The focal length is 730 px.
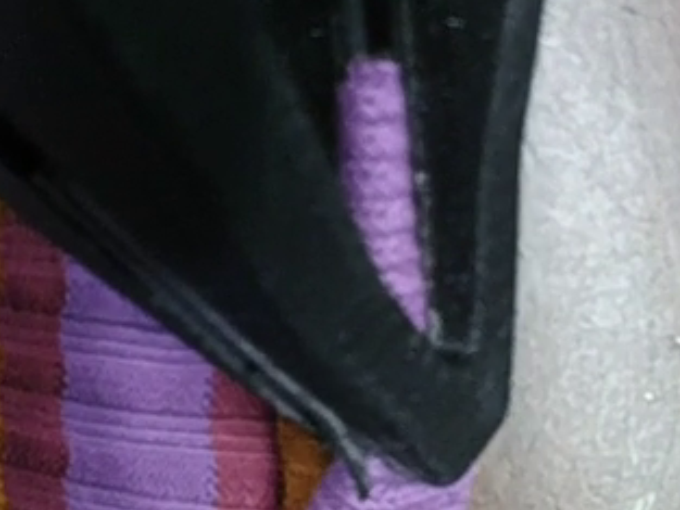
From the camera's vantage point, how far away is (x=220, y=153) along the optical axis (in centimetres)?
3.9

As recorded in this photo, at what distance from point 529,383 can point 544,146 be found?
1.38 inches

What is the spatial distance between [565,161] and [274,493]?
0.208 feet

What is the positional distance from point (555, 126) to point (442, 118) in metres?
0.041

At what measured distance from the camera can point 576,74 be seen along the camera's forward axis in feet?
0.345

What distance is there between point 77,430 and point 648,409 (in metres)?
0.083

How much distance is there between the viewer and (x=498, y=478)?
0.103 meters

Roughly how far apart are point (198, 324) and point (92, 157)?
3.0cm

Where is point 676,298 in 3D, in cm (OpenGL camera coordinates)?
(5.1, -0.7, -10.4)

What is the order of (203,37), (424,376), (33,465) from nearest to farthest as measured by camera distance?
(203,37), (424,376), (33,465)

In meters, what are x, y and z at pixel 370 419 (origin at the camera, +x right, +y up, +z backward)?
(0.003, -0.016, -0.070)

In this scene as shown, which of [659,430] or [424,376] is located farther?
[659,430]

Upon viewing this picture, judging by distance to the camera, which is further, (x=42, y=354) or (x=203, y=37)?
(x=42, y=354)

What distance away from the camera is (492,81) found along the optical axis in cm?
6.8

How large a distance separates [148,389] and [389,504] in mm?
36

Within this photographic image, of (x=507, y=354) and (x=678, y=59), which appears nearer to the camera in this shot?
(x=507, y=354)

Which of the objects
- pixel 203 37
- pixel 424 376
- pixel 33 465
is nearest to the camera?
pixel 203 37

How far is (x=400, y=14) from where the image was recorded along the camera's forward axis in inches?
2.73

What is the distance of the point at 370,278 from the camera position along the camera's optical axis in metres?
0.057

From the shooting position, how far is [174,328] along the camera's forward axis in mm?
70

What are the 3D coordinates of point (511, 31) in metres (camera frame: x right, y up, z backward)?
(0.016, 0.021, -0.066)

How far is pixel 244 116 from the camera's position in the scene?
3.9 cm

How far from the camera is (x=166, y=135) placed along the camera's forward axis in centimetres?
3.7
